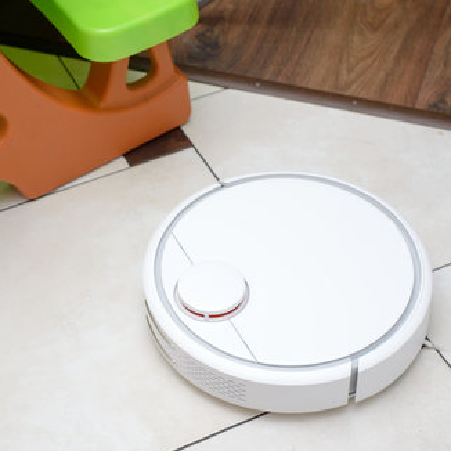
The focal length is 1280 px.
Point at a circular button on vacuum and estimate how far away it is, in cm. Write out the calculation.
Location: (212, 289)
Edges: (176, 289), (248, 291)
Size in the image = sqrt((248 - 176)^2 + (291 - 289)^2) = 72 px
Physical size: about 8.6 cm
Depth = focal length * physical size / size in the image = 1280 * 8.6 / 72 = 152.9 cm
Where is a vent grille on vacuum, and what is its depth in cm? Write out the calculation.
Location: (199, 371)
Edges: (148, 324), (244, 401)
Size in the image = sqrt((244 - 148)^2 + (401 - 324)^2) = 123 px
Physical size: about 14.6 cm
Depth = focal length * physical size / size in the image = 1280 * 14.6 / 123 = 151.9 cm
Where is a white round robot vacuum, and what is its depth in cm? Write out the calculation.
Location: (288, 292)
Edges: (144, 278), (429, 306)
Size in the image = sqrt((429 - 144)^2 + (306 - 278)^2) = 286 px
Physical size: about 34.3 cm
Depth = focal length * physical size / size in the image = 1280 * 34.3 / 286 = 153.5 cm
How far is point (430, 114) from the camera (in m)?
1.903
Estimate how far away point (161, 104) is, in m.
1.867
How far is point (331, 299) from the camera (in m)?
1.526
